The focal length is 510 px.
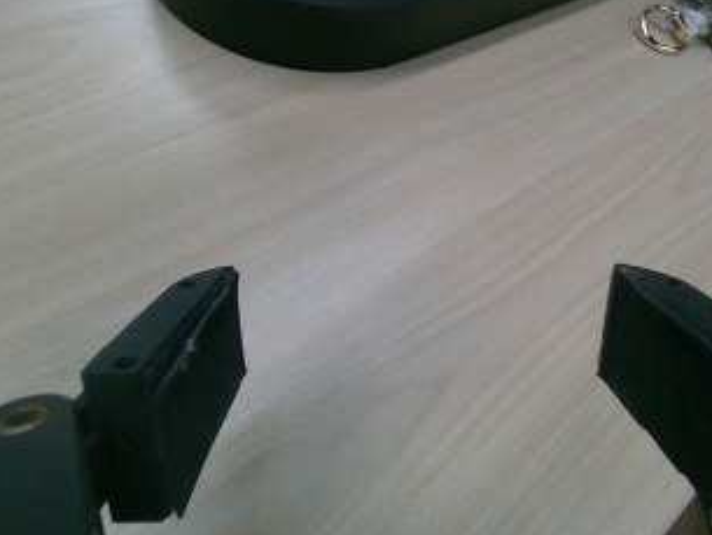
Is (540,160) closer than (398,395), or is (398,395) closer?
(398,395)

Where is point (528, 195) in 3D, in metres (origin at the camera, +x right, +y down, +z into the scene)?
(0.066, -0.028, 0.191)

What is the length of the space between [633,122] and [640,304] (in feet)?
0.575

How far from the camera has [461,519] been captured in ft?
0.432

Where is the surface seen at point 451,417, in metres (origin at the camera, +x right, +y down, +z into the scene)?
(0.028, 0.043, 0.145)

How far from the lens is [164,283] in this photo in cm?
15.1

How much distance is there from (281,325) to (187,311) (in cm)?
7.2

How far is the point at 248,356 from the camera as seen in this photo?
0.474ft

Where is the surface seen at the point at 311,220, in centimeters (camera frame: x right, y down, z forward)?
(-1.5, -1.6, 17.0)

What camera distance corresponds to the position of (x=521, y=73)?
22.7 centimetres

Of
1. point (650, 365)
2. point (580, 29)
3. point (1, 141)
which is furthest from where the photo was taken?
point (580, 29)

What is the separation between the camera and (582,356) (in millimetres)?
161

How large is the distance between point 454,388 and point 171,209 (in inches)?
4.13

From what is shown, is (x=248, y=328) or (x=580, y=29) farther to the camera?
(x=580, y=29)

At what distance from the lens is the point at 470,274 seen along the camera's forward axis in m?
0.169

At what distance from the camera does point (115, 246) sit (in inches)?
6.08

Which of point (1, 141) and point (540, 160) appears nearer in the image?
point (1, 141)

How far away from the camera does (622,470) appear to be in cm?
14.4

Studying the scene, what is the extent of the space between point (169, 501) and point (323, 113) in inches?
6.12

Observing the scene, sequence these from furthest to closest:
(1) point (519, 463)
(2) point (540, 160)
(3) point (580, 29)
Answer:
(3) point (580, 29) → (2) point (540, 160) → (1) point (519, 463)

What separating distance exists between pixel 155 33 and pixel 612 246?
0.643 ft

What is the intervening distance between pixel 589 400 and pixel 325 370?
0.082m

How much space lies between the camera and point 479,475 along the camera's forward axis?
0.138 metres
